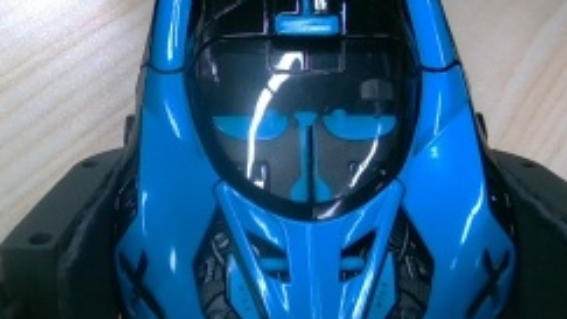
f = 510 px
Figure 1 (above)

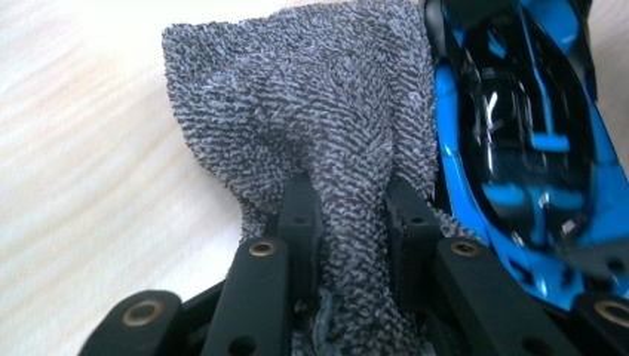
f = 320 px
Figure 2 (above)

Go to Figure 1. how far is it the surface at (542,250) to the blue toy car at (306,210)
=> ~3.4cm
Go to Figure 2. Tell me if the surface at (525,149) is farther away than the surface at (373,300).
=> Yes.
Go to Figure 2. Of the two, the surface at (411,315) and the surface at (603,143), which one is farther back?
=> I'd go with the surface at (603,143).
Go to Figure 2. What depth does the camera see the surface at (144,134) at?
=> Roughly 13.2cm from the viewpoint.
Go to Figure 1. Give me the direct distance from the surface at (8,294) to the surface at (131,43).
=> I'd say 8.5cm.
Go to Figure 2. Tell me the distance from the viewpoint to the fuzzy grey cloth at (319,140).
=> 8.5cm, roughly.
